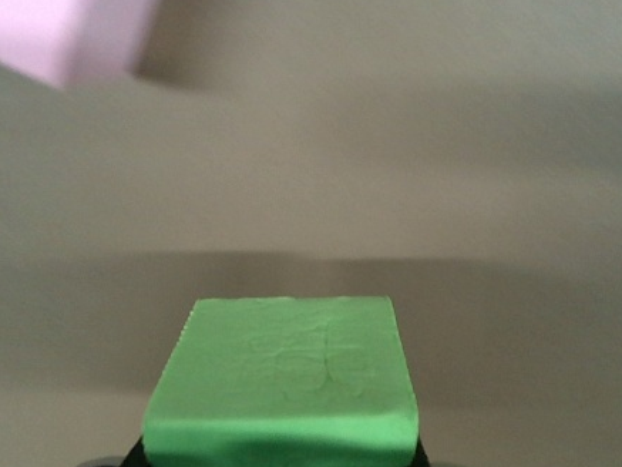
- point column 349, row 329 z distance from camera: 0.15 meters
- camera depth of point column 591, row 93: 0.21 meters
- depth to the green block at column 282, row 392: 0.13 meters
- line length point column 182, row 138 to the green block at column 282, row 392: 0.13 meters
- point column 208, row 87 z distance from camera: 0.21 meters
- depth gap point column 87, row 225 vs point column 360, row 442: 0.11 meters
